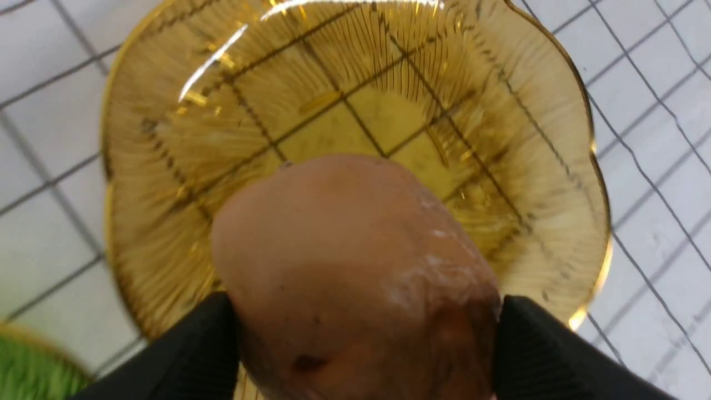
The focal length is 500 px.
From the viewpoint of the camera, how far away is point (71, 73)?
0.242 m

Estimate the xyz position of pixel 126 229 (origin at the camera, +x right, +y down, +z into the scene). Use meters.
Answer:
(-0.094, 0.009, 0.204)

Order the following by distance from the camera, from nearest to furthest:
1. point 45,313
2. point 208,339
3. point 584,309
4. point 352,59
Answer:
point 208,339 → point 45,313 → point 584,309 → point 352,59

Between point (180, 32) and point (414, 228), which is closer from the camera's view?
point (414, 228)

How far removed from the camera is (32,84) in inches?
9.29

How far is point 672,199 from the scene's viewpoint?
341mm

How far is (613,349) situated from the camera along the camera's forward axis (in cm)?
30.3

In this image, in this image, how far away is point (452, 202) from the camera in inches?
11.38

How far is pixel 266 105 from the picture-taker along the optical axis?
26.4 centimetres

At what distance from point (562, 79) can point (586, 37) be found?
0.270 ft

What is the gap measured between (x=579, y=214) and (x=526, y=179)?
0.036 m

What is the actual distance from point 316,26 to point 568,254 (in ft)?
0.612

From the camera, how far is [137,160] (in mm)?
216

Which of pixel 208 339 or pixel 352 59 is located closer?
pixel 208 339

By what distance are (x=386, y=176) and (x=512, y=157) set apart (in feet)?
0.685

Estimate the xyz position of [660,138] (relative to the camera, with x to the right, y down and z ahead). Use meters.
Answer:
(0.209, -0.047, 0.348)

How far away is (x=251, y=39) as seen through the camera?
253mm

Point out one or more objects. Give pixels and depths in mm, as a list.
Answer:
- potato [355,267]: 99 mm
